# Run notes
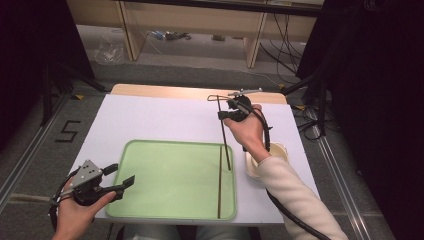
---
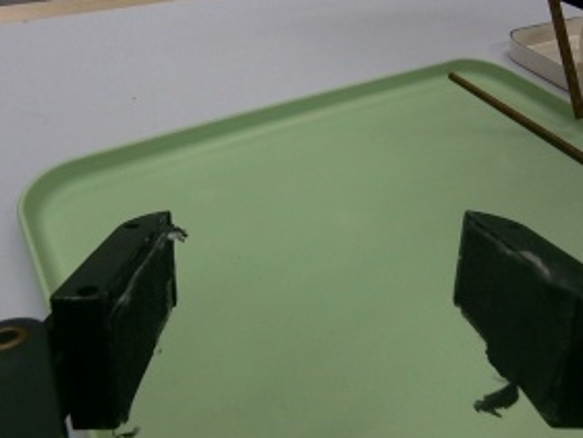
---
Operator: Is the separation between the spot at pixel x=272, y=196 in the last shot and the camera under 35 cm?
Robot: Yes.
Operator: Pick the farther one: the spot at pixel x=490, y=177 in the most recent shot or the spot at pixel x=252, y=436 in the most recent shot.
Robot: The spot at pixel x=490, y=177 in the most recent shot, I'd say.
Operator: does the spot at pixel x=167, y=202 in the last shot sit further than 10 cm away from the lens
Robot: Yes.
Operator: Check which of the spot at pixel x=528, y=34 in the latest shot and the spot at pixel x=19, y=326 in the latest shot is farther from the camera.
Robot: The spot at pixel x=528, y=34 in the latest shot is deeper.
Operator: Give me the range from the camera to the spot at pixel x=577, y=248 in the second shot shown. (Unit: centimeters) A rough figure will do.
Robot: Roughly 25 cm.
